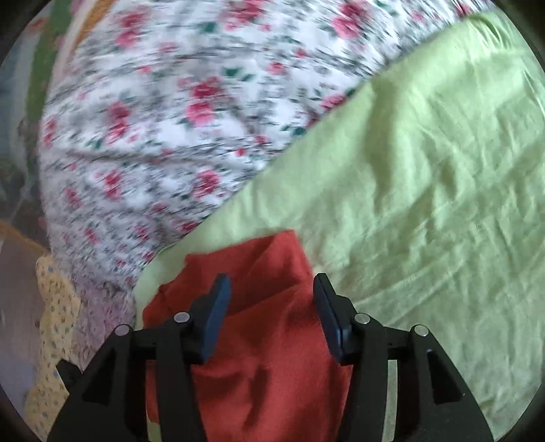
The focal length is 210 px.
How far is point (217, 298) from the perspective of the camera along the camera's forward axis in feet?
0.306

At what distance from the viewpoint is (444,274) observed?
0.112 metres

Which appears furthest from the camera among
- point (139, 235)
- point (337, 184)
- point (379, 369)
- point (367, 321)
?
point (139, 235)

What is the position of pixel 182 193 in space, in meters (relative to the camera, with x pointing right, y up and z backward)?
(-0.129, 0.046, -0.286)

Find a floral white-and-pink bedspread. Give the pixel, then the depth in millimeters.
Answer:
(170,119), 190 millimeters

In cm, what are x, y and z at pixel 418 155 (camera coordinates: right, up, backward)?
(12.9, 6.1, -14.2)

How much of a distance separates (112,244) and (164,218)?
0.180 meters

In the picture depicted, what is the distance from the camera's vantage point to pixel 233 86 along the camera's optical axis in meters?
0.172

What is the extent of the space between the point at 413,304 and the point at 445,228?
6.4 cm

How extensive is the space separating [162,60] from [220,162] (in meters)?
0.147

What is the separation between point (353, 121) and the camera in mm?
179

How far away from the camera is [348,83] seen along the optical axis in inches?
6.79

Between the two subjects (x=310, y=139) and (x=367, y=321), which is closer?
(x=367, y=321)

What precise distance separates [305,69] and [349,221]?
15.9 centimetres

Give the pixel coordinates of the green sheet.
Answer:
(426,204)

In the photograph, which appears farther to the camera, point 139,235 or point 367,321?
point 139,235

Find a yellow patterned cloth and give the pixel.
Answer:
[55, 323]

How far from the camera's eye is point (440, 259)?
0.387 ft

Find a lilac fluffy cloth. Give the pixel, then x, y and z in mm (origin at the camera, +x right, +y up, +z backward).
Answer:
(102, 306), at (-543, -262, -479)

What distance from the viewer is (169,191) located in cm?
27.7

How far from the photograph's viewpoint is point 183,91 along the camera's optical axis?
0.168 metres
